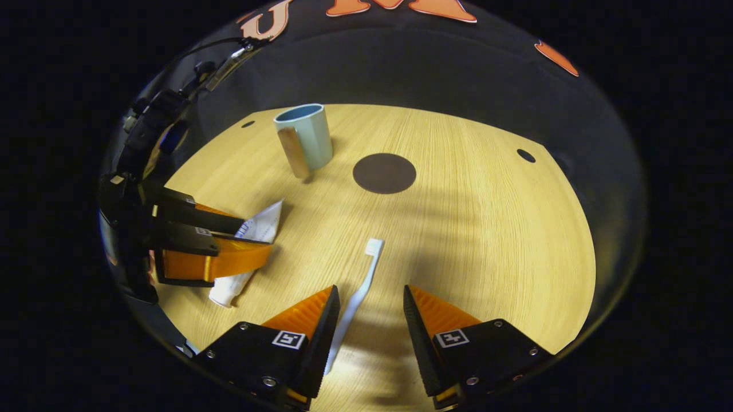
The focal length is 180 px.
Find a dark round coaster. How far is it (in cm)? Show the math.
Location: (385, 173)
Edges: (353, 173), (416, 173)
Size in the image = 416 - 353 = 63 px
Physical size: about 9.0 cm
Distance from the camera = focal length * physical size / size in the image = 180 * 9.0 / 63 = 25.7 cm
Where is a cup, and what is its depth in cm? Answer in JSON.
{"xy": [304, 118], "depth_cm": 19.6}
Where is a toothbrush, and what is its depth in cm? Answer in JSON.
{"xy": [375, 244], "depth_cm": 18.8}
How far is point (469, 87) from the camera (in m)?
0.281
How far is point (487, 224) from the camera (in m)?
0.193
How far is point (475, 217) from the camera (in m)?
0.201
